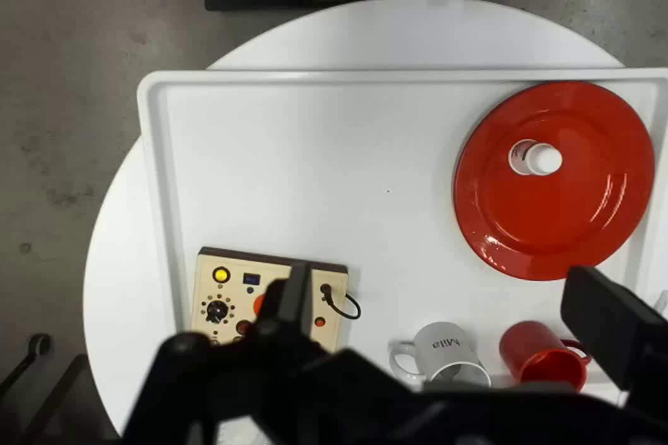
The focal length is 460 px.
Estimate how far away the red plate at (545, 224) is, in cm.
56.6
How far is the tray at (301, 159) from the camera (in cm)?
62.8
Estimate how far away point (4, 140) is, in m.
1.305
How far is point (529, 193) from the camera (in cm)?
60.7
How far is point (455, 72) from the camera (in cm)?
55.4
